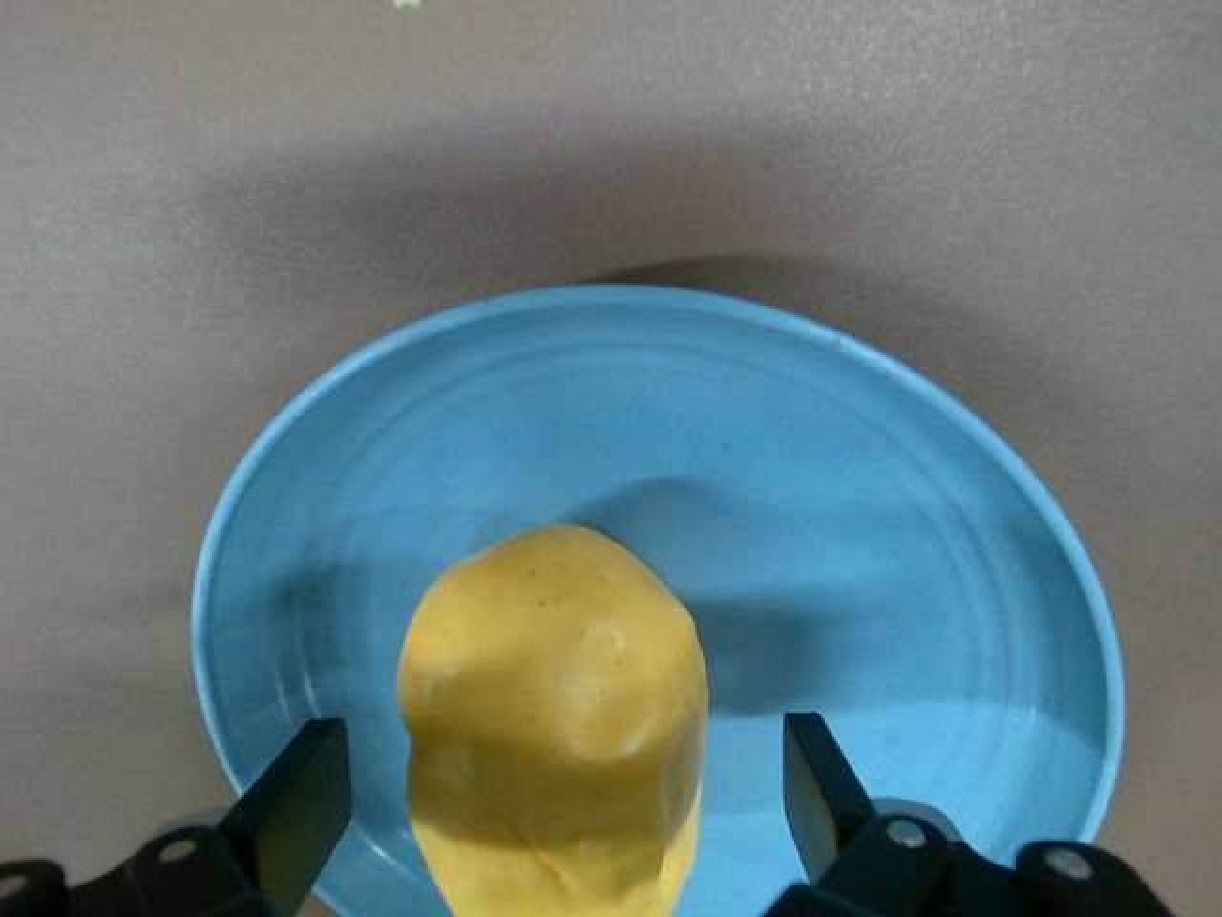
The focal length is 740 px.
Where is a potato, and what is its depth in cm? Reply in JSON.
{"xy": [552, 725], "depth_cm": 12.7}
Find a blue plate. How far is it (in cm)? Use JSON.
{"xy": [917, 533], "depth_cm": 15.1}
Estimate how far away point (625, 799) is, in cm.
12.9
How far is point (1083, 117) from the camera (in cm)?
12.8
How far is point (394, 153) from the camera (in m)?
0.145
